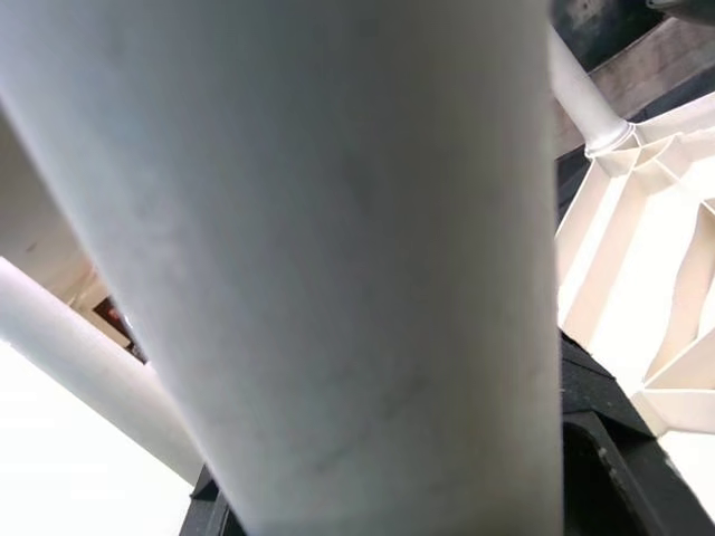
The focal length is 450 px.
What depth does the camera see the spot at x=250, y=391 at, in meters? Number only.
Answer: 0.057
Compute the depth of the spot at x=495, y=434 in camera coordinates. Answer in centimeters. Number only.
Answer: 6.1
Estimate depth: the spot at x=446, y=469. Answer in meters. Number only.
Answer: 0.061
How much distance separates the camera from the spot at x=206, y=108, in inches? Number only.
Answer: 1.7
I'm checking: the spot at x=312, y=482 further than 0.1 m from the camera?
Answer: no
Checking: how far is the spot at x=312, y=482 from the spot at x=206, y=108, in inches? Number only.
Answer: 1.9
